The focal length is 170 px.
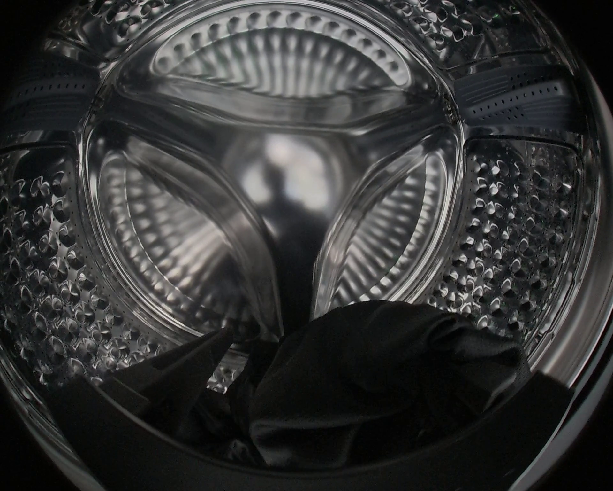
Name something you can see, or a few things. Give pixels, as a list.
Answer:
- drum (510, 242)

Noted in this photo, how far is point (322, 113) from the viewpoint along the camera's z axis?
0.364 feet

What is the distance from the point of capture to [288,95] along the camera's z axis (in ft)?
0.319

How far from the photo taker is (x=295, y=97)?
0.099m
